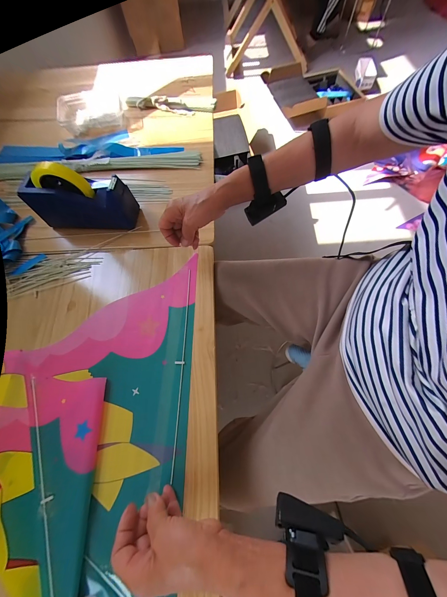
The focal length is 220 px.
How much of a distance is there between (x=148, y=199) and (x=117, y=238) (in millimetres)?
122

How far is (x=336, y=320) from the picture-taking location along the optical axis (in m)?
0.39

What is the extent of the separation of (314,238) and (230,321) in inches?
32.10

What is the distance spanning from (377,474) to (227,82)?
6.974 ft

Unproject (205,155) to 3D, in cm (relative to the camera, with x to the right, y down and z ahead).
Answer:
(-4.8, -37.1, 58.4)

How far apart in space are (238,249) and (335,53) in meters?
1.68

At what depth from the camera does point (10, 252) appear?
473mm

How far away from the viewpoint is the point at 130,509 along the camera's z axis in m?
0.28

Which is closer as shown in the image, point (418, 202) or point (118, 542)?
point (118, 542)

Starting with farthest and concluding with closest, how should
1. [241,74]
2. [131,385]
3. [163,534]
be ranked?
[241,74] → [131,385] → [163,534]

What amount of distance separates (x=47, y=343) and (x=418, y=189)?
1.57 meters

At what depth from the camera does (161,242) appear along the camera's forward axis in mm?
495

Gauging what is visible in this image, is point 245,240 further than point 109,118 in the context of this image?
Yes

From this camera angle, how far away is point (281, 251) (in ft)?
3.64

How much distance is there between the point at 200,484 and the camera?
1.089 feet

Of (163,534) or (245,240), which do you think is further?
(245,240)

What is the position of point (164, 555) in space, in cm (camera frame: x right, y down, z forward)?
(-5.9, 25.5, 22.2)

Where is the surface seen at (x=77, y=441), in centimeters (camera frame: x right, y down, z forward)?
(-22.3, 21.8, 34.2)

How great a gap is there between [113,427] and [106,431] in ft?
0.04

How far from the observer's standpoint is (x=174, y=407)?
0.38m

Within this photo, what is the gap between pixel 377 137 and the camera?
28.1 cm

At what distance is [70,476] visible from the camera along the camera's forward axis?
0.34 metres

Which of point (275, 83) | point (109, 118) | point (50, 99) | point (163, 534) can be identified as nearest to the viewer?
point (163, 534)
